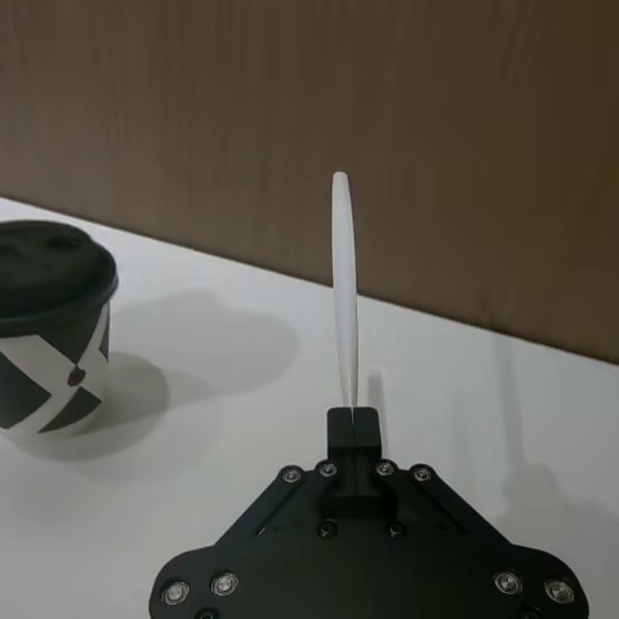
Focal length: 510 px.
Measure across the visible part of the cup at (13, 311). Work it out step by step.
True span ≈ 10.7 cm
Endpoints: (0, 429), (24, 221)
Span in the image = sqrt((24 - 0)^2 + (429 - 221)^2) = 209 px
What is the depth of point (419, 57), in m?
0.343
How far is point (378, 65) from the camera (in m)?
0.352
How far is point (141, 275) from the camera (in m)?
0.381
